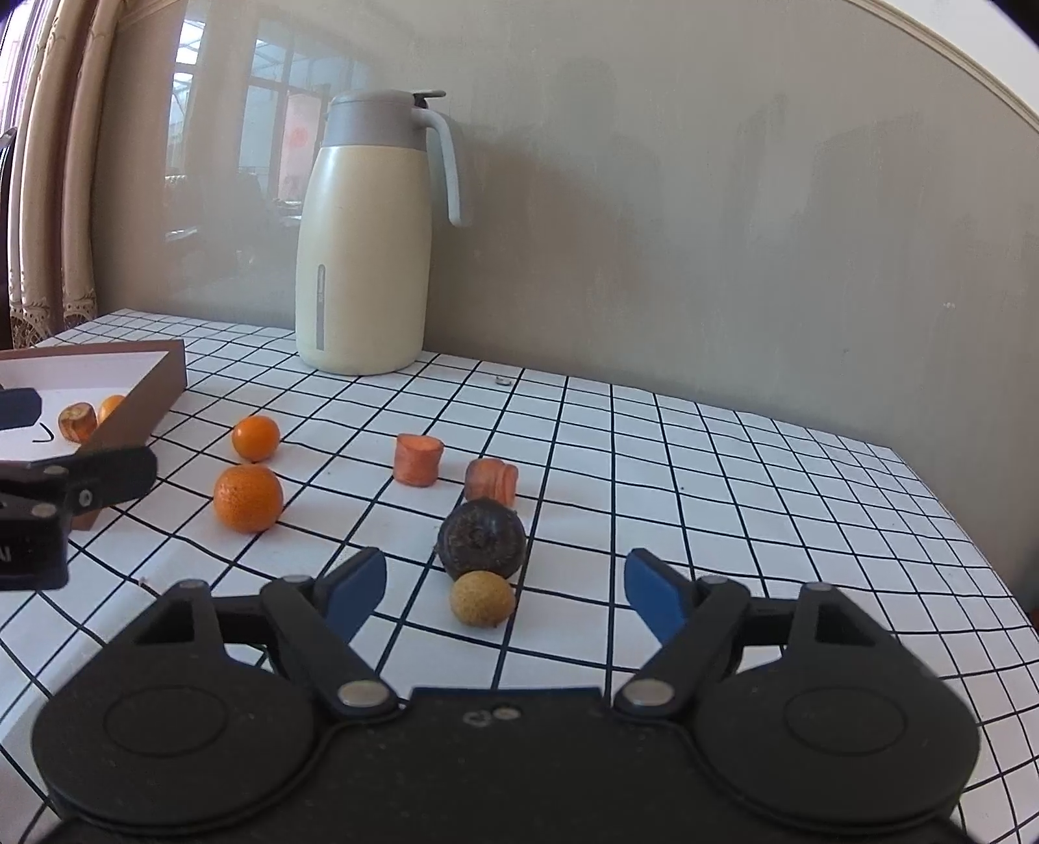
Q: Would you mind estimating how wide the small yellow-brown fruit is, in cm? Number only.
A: 2.9
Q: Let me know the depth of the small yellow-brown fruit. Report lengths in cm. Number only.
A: 19.9
